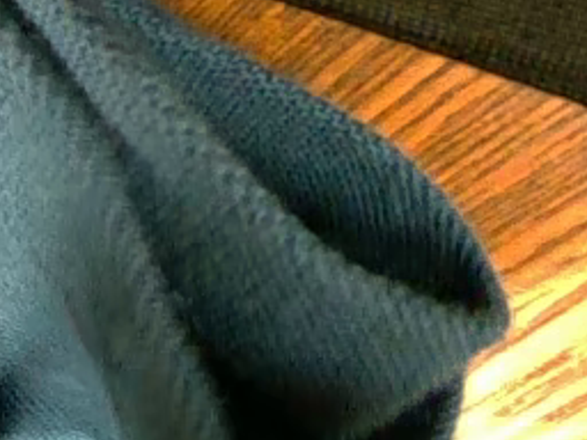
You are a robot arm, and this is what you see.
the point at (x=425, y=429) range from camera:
8.5 centimeters
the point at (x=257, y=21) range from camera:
8.6 centimeters
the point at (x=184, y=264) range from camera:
8.5 centimeters
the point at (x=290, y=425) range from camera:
9.0 centimeters
